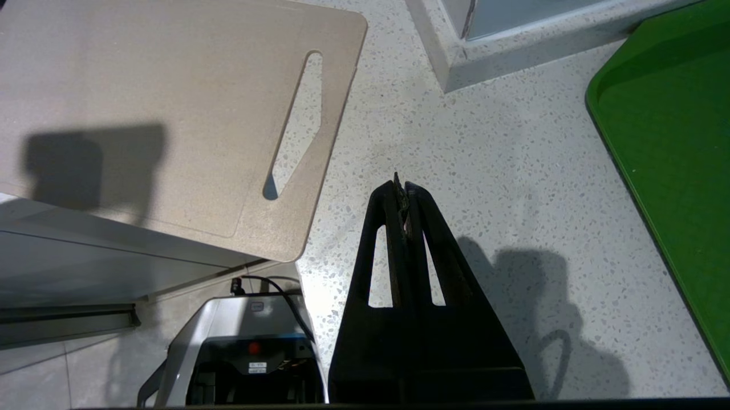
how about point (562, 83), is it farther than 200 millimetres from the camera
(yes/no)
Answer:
Yes
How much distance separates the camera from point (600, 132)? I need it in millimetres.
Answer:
It's 300 millimetres away.
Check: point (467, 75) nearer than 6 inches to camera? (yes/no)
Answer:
No
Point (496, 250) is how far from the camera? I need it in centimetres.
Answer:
Roughly 28.7 centimetres from the viewpoint.
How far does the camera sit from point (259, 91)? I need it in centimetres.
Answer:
Somewhere near 31.5 centimetres.
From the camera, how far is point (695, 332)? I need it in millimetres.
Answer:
264 millimetres from the camera.
